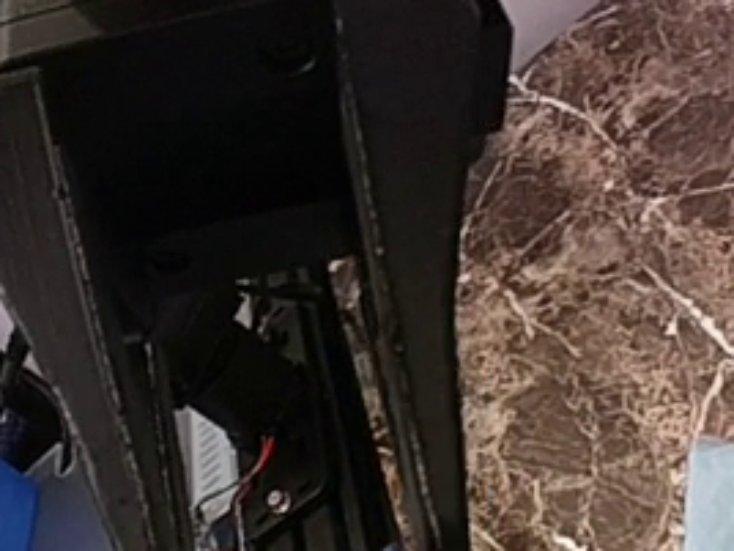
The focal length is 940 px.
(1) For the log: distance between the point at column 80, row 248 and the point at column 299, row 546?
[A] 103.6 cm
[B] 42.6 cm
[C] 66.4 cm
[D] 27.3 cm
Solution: B
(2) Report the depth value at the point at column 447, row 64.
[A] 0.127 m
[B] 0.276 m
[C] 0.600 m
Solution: A
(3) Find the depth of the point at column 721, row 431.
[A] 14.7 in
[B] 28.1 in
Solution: A
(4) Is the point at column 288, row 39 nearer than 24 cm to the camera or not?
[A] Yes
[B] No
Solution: A
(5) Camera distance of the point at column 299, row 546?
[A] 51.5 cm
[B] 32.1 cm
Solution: A
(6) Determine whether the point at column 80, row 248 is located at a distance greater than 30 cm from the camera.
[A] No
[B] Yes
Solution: A
